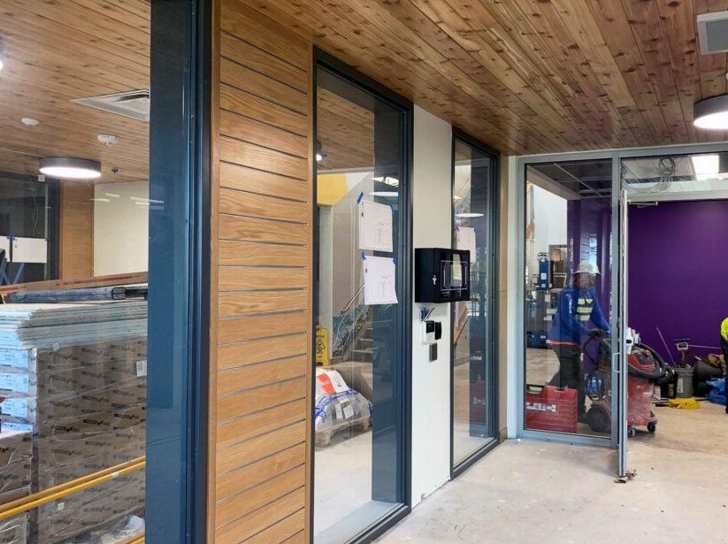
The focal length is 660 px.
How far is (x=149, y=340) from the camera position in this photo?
7.73ft

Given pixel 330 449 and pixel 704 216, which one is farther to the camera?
pixel 704 216

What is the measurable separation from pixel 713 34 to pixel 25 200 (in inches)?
116

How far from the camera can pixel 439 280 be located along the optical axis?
13.1ft

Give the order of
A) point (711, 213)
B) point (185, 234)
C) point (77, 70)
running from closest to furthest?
1. point (185, 234)
2. point (77, 70)
3. point (711, 213)

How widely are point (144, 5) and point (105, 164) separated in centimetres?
112

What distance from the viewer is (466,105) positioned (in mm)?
3998

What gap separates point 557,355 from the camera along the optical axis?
18.3 ft

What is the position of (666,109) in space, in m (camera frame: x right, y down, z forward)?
(1.88, -1.01, 4.08)

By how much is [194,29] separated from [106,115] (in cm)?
163

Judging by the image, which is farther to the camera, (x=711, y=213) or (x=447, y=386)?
(x=711, y=213)

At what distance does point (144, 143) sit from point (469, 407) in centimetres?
332

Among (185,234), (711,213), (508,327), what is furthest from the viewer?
(711,213)

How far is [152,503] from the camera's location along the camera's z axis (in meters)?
2.34

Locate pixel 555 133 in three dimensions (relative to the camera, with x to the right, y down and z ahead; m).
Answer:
(1.37, -0.99, 4.72)

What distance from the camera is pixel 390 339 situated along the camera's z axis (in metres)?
3.85

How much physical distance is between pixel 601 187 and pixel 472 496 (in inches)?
111

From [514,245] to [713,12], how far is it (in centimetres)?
316

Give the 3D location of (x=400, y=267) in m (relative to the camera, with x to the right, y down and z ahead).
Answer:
(0.21, -0.03, 3.84)

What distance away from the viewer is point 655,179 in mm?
6085

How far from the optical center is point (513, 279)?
5635 millimetres

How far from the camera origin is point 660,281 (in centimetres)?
844

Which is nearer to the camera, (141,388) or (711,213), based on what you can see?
(141,388)
